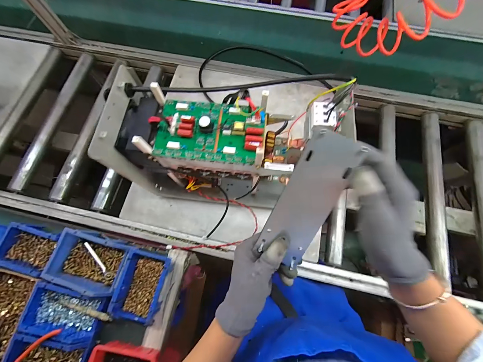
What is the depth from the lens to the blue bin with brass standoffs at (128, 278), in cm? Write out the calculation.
Edge pixels: (149, 251), (129, 320)
True size across the line of sight ~ 17.8 cm
Size in pixels = sqrt((149 - 129)**2 + (320 - 251)**2) = 72 px
Focal length ~ 210 px
Distance = focal length * true size / size in pixels = 210 * 17.8 / 72 = 51.9 cm
